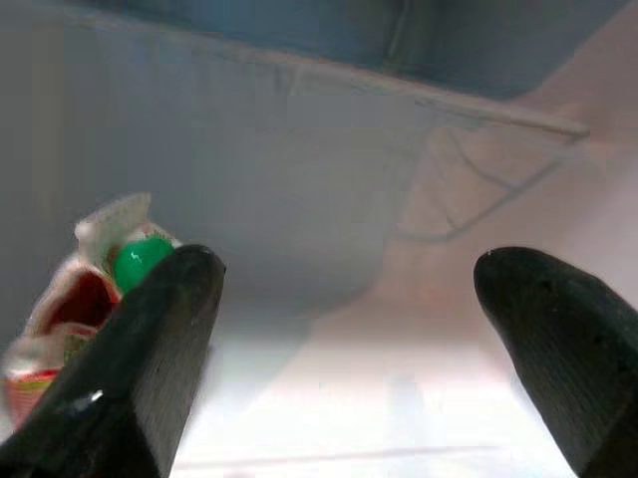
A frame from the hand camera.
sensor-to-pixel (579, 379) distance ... 0.068 metres
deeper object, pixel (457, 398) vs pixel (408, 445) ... pixel (457, 398)
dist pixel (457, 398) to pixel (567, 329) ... 0.218 metres
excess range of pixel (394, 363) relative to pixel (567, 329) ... 0.214 metres
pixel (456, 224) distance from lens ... 0.356 metres
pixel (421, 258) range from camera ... 0.365 metres
